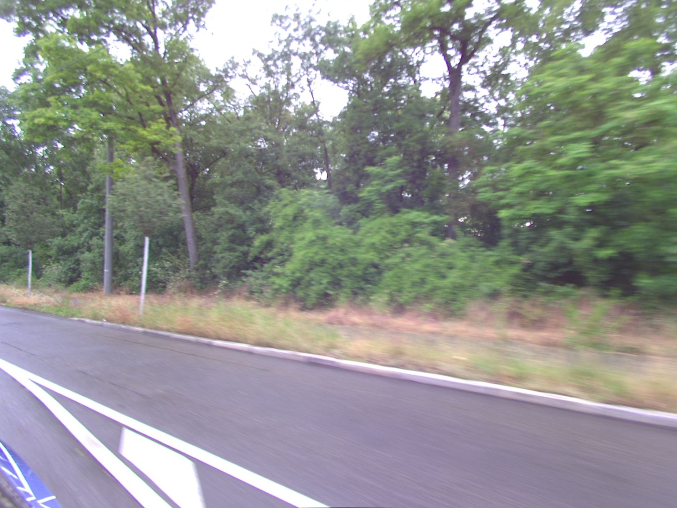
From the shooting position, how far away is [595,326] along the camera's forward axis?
8.31 m

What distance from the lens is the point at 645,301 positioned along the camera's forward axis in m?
9.58

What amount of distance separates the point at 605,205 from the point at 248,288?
12662mm

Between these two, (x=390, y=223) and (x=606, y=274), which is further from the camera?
(x=390, y=223)

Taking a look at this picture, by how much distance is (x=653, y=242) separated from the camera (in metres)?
8.87

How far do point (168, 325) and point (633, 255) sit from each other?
11040 millimetres

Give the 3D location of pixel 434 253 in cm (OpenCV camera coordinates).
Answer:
(305, -2, 1330)

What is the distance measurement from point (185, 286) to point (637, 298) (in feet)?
59.8

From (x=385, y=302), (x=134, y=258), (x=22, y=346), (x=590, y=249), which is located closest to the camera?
(x=22, y=346)

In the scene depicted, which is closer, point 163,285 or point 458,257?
point 458,257

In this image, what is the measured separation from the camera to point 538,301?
437 inches

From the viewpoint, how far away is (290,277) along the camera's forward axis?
14607 millimetres

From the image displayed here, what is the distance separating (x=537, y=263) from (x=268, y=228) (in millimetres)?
11857

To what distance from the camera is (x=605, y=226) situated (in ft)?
31.4

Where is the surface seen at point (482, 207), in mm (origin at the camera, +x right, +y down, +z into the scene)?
(5939, -1851, 17225)

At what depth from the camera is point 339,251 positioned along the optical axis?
14605mm

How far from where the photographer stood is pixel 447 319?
12.0m

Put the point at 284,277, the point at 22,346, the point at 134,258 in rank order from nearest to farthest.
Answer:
the point at 22,346 → the point at 284,277 → the point at 134,258

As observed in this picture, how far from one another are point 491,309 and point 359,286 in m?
4.74

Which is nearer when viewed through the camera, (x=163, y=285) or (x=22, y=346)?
(x=22, y=346)

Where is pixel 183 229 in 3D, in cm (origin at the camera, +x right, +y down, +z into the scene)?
(-1016, -155, 2799)

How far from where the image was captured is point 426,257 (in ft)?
43.7

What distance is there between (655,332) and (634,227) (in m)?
2.24
